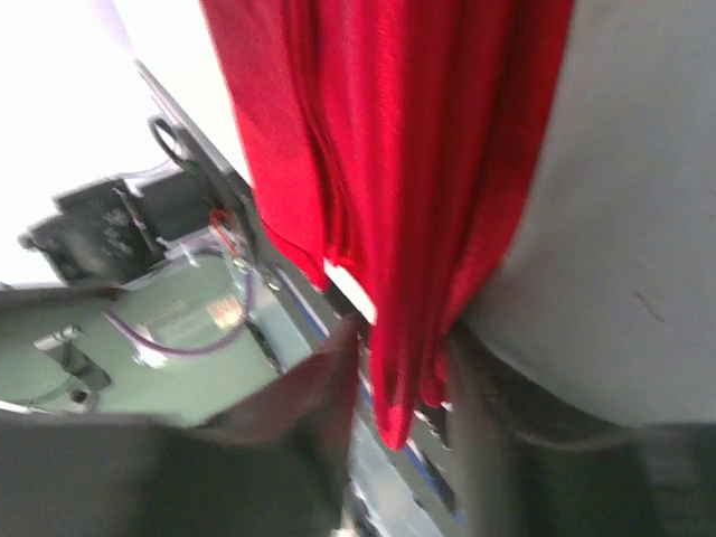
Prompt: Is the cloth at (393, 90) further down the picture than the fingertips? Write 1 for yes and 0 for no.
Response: 0

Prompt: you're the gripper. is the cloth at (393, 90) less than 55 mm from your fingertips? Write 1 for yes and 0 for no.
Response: 0

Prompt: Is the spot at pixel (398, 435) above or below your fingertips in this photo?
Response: below

